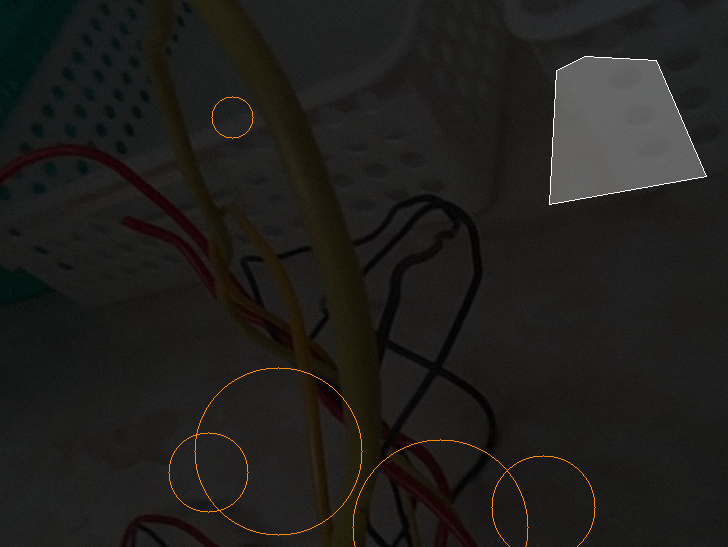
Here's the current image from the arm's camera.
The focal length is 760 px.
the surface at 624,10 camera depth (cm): 18
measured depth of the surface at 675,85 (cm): 21
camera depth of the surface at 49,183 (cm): 40
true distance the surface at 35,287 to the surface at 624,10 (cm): 36
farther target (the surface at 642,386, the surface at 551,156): surface at 551,156
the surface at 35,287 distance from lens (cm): 44
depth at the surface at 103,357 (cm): 37
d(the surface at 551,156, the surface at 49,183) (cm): 26
